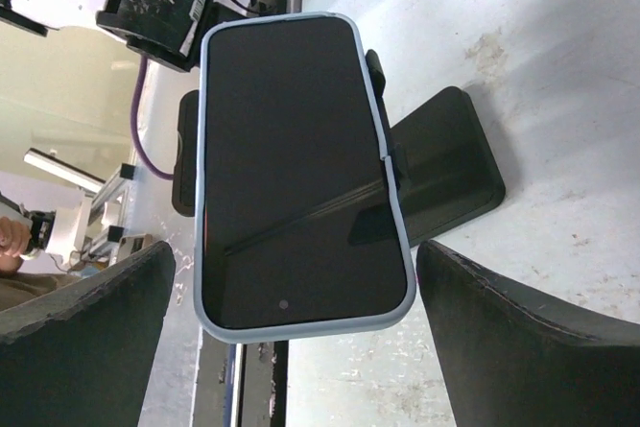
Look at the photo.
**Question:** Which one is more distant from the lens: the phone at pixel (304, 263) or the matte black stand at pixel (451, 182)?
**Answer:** The matte black stand.

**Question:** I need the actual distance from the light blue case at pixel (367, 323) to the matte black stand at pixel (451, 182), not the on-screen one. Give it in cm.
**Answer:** Roughly 9.7 centimeters.

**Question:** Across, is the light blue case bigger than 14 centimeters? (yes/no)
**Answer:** No.

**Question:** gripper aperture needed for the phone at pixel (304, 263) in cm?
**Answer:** Roughly 7.5 centimeters.

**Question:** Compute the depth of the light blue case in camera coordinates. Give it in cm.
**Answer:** Roughly 13.2 centimeters.

